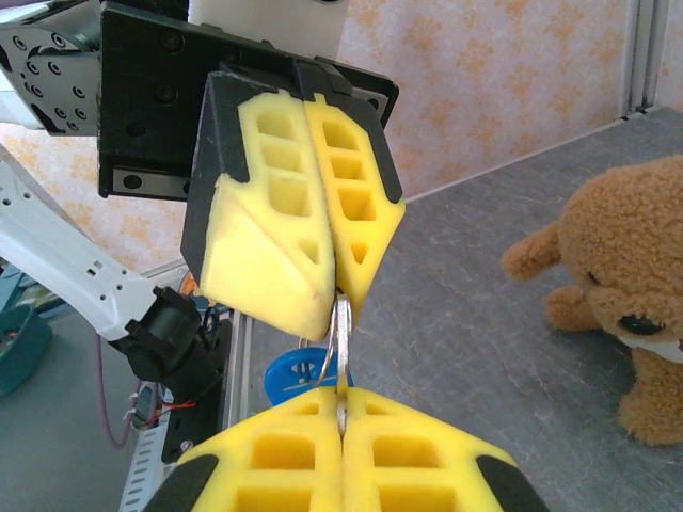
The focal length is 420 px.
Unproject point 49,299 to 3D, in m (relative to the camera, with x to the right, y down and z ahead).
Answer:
(-0.587, 0.092, 0.818)

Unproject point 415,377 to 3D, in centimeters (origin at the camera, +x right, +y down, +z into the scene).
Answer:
(7.5, 13.3, 44.6)

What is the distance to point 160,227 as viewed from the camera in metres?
0.753

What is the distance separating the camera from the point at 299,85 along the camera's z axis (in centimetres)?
12.5

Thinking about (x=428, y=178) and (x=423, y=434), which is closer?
(x=423, y=434)

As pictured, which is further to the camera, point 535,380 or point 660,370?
point 535,380

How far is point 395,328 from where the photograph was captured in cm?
50.6

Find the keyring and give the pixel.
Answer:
[342, 352]

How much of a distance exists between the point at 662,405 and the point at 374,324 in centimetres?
29.3

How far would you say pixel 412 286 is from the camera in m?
0.546

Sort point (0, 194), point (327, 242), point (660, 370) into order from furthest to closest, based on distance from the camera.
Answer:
point (0, 194) → point (660, 370) → point (327, 242)

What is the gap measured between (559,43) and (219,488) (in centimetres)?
77.8

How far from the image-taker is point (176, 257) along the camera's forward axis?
2.614 feet

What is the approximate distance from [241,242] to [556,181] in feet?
2.026

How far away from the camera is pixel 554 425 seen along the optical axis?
1.199 feet

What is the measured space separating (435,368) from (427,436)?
39.5cm

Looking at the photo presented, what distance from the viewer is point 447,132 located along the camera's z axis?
2.349 feet

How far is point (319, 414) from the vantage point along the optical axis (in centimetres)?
7.8
